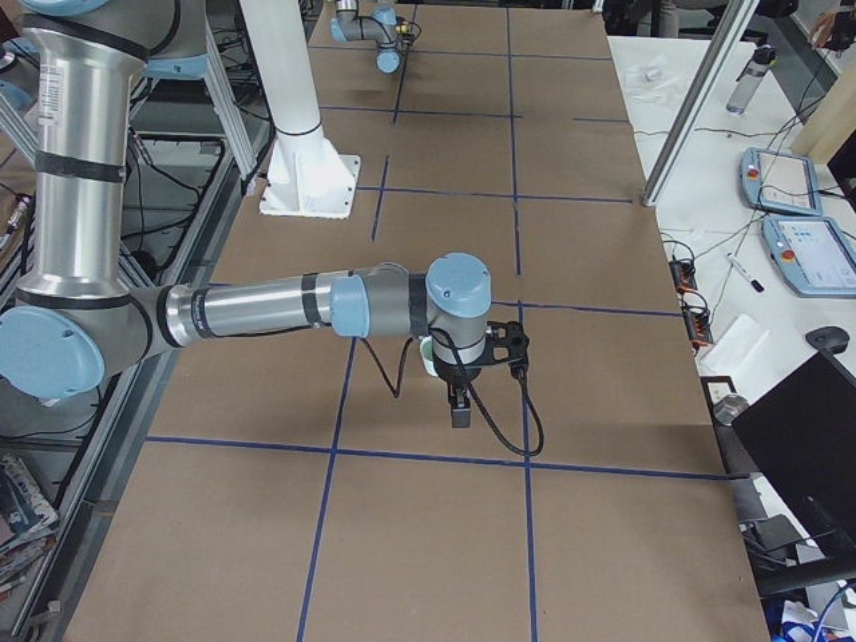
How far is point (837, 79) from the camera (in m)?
1.545
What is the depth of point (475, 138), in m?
1.624
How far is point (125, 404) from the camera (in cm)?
190.7
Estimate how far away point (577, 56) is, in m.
1.936
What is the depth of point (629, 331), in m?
1.190
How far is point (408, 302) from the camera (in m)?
0.580
